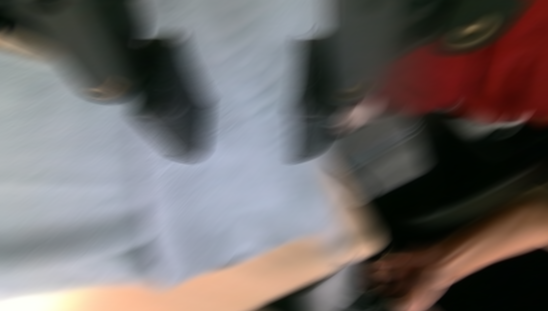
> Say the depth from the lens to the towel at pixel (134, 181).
~247 millimeters.
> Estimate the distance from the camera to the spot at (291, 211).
~352 millimeters.
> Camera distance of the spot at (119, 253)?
~322 millimeters.
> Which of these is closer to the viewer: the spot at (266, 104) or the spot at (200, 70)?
The spot at (200, 70).
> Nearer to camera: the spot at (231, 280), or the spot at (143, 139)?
The spot at (143, 139).
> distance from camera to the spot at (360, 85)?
~68 millimeters.
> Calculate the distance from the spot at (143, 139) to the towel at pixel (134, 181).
~51 millimeters.
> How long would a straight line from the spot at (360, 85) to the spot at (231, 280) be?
~461 millimeters.
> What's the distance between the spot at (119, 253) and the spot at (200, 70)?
~250 millimeters.
